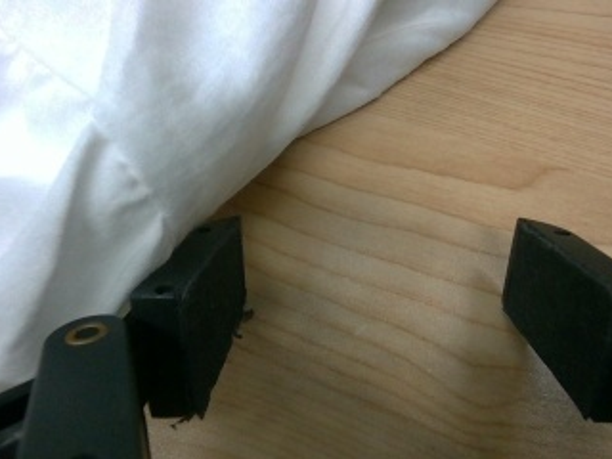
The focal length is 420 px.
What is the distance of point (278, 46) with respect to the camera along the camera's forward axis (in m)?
0.09

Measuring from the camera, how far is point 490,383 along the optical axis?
0.10 metres

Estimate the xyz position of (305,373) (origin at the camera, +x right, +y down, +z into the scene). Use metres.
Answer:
(0.000, 0.038, 0.108)

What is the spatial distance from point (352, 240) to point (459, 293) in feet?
0.11

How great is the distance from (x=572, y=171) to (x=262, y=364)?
108mm

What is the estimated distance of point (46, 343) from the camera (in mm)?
63

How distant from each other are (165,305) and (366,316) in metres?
0.06

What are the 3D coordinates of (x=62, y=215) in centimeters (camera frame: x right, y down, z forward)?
(-4.2, -0.2, 7.5)

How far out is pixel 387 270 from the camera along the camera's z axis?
0.12 meters

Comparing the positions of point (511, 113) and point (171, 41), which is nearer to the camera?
point (171, 41)

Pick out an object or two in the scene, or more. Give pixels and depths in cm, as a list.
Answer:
- bare table [521, 144]: 12.8 cm

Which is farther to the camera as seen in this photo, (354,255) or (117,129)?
(354,255)

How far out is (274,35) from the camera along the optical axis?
0.294 ft

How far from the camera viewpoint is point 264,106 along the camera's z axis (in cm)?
9.3

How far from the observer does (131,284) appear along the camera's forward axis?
3.14 inches

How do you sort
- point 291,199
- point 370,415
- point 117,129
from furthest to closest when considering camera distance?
point 291,199
point 370,415
point 117,129

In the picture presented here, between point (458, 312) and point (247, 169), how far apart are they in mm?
67

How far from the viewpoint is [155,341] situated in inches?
2.74
